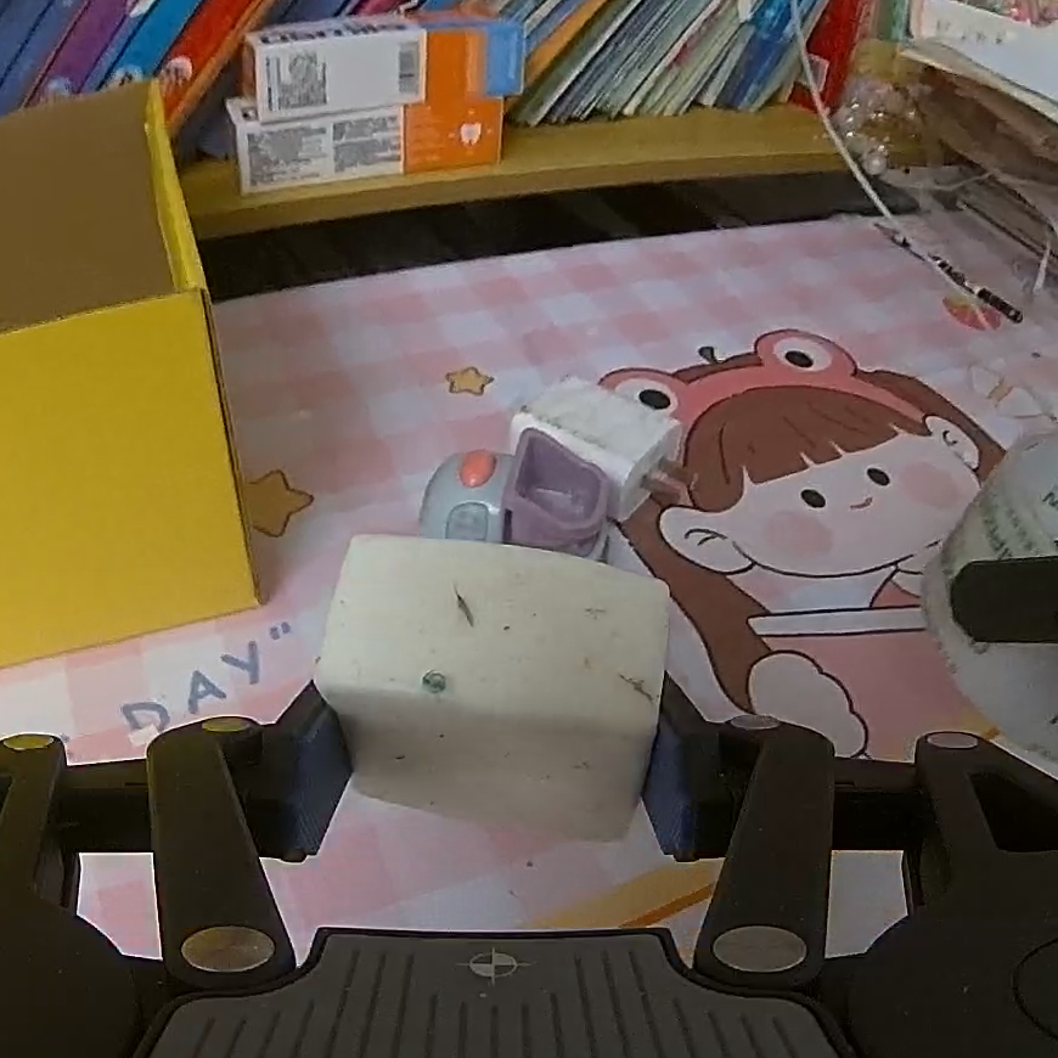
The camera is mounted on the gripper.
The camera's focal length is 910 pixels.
To fit around the scuffed white block seen at [491, 680], the fingers should spread 1.9 inches.
The z-distance from the camera to the scuffed white block seen at [491, 680] is 4.8 inches.
